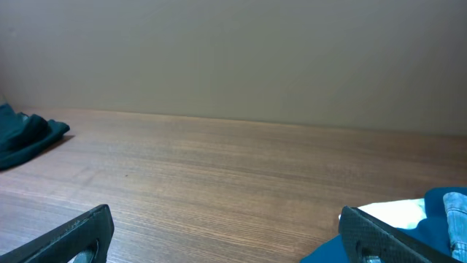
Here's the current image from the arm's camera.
### After turning this image 90 degrees to the left, is the denim at column 454, row 199 in the bottom or top half?
Top.

### Which vertical line of a 3x3 composition grid lies closer to the navy cloth at column 430, row 232: right or left?
Right.

### Would taping a card over the left half of the image leave the denim at column 454, row 199 mostly uncovered?
Yes.

